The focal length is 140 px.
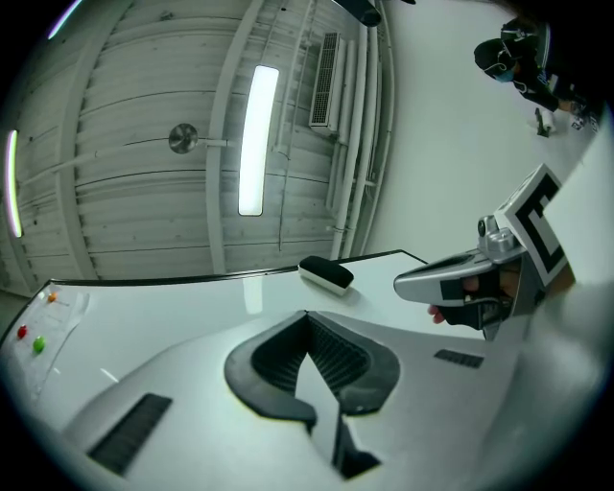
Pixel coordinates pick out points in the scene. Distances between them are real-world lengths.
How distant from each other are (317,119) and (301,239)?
1.288 metres

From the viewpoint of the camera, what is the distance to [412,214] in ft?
4.147

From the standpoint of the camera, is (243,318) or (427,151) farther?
(427,151)

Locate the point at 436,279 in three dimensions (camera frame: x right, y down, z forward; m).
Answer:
(0.106, 0.029, 0.091)

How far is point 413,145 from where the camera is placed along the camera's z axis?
1.117 metres

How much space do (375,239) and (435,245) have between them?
26.33 inches

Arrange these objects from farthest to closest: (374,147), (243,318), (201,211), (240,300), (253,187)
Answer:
(374,147), (201,211), (253,187), (240,300), (243,318)

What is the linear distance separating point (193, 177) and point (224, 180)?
27.9 centimetres

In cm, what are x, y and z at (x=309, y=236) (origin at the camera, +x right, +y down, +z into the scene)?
(4.8, -8.6, 179.0)

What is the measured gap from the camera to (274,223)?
60.11 inches

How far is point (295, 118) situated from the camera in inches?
45.97

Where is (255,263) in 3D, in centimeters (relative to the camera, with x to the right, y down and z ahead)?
(-57.5, 23.2, 161.1)

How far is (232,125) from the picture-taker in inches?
37.97

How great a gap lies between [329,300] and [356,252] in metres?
1.663

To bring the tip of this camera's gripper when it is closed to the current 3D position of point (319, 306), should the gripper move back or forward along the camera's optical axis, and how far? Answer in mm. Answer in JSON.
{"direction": "forward", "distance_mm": 125}

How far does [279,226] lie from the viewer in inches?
61.54

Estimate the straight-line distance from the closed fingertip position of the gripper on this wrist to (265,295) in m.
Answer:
0.159

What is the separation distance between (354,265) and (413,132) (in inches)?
67.56

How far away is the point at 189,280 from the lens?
0.780 ft

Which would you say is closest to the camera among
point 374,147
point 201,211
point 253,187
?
point 253,187

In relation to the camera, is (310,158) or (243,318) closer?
(243,318)

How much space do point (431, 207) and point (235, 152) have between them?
1.873 meters

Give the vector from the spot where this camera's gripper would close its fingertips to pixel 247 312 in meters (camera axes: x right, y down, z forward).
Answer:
(-0.098, 0.053, 0.092)

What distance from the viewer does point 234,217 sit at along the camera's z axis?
4.341 feet

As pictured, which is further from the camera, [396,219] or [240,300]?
[396,219]

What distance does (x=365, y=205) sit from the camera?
1.659 meters

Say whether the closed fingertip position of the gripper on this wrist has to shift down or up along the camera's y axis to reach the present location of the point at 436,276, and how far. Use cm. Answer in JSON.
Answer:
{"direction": "up", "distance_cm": 2.6}
